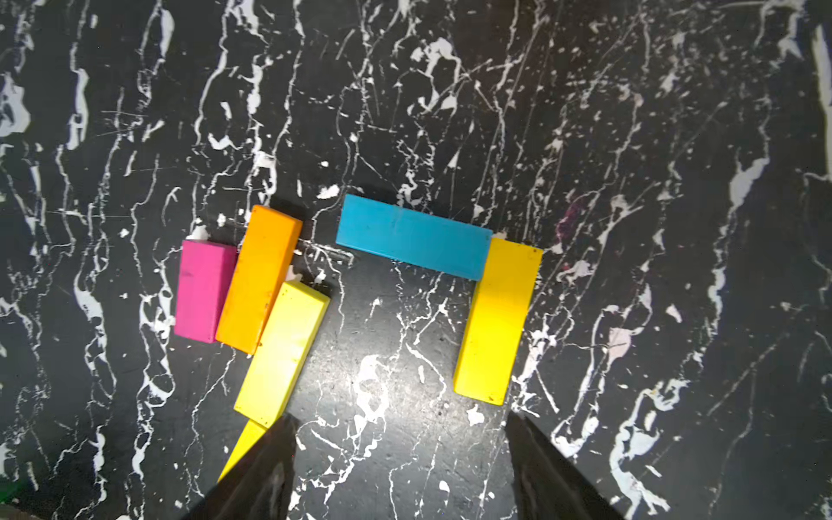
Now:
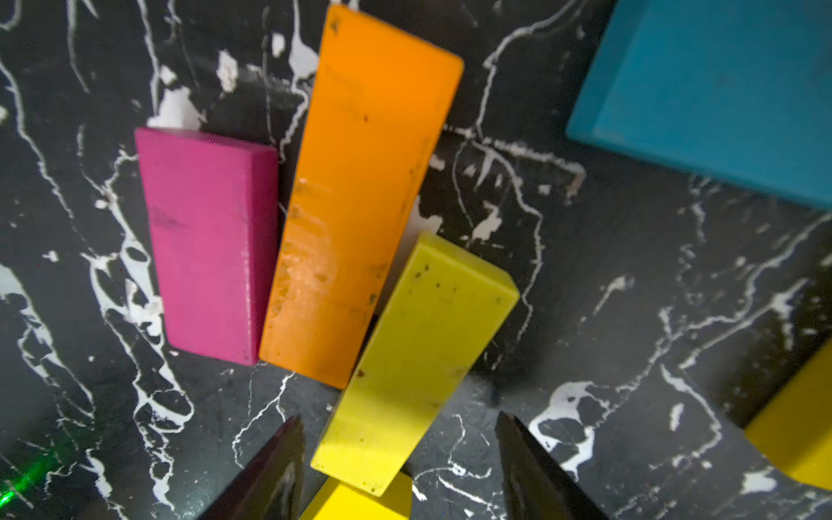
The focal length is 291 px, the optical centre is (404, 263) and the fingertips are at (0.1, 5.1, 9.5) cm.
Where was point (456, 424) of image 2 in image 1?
[317, 388]
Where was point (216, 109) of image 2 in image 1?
[215, 232]
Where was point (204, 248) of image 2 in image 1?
[199, 285]
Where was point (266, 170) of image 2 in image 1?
[231, 255]
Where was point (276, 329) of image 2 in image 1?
[225, 322]
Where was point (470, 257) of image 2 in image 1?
[308, 289]
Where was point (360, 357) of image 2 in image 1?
[261, 335]
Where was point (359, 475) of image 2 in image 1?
[258, 412]
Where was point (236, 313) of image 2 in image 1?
[208, 316]
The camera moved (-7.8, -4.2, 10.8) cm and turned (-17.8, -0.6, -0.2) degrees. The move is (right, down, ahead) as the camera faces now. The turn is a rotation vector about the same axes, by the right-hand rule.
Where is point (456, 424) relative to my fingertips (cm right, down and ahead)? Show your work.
Same point in image 1: (317, 388)
Lens distortion: small
Without the rotation = (317, 388) rotated by (17.8, 0.6, 0.2) degrees = (327, 290)
Disparity in y = 290 - 424 = -134 px
Pixels from centre = 290 - 263 = 27 px
Depth = (focal length × move down - pixels from centre × move ahead) / disparity = (291 × (-4.2) - 27 × 10.8) / (-134) = (-1222.2 - 291.6) / (-134) = -1513.8 / (-134) = 11.3 cm
Right of the camera ≈ 2.0 cm
Down from the camera ≈ 5.8 cm
Offset = (right, down, depth) - fingertips = (2.0, 5.8, 11.3) - (0.1, 5.1, 9.5) = (1.9, 0.7, 1.8) cm
Between the fingers? maybe
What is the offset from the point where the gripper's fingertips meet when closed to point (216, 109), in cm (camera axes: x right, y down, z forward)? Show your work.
Same point in image 1: (215, 232)
Lens distortion: small, but non-square pixels can throw off triangulation
Estimated depth ≈ 7.8 cm
Right of the camera ≈ -5.1 cm
Down from the camera ≈ -3.9 cm
Offset = (right, down, depth) - fingertips = (-5.1, -3.9, 7.8) - (0.1, 5.1, 9.5) = (-5.2, -9.0, -1.7) cm
Between the fingers? no
